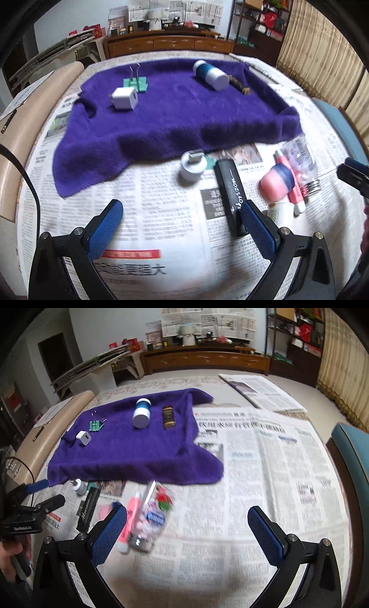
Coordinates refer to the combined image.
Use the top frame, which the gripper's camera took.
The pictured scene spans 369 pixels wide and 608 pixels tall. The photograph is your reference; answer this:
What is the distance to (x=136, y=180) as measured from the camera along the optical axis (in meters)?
0.135

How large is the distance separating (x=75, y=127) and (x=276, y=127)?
25.5 cm

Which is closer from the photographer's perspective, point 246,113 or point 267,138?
point 267,138

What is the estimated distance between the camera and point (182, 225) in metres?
0.116

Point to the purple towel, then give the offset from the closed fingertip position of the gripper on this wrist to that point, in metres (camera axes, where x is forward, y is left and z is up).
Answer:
(180, 114), offset (0.054, 0.003, 0.096)

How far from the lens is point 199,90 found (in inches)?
8.83

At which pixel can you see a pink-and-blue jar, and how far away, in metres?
(277, 182), 0.122 metres

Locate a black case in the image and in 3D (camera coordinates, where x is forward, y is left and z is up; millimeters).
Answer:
(229, 191), at (124, -44, -29)

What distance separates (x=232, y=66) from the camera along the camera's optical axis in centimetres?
26.2

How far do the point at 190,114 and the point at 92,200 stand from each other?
0.162m

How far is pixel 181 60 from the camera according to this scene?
24.2 cm

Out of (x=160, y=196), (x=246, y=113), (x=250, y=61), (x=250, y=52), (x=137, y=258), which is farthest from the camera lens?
(x=250, y=52)

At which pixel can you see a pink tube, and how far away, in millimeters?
(296, 194), 122 millimeters

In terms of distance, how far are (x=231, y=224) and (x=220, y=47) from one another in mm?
2278

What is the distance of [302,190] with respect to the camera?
0.411ft

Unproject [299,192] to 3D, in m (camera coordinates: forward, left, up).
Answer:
(0.123, -0.140, -0.037)

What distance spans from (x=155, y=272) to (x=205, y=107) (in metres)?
0.209

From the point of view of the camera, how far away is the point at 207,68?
0.713 ft

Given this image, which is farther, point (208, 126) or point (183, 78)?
point (183, 78)

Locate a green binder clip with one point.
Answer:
[136,84]

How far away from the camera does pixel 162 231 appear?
112 mm

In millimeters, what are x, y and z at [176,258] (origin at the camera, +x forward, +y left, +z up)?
(100, 5, -82)

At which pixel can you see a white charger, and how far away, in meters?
(124, 98), 0.172 meters
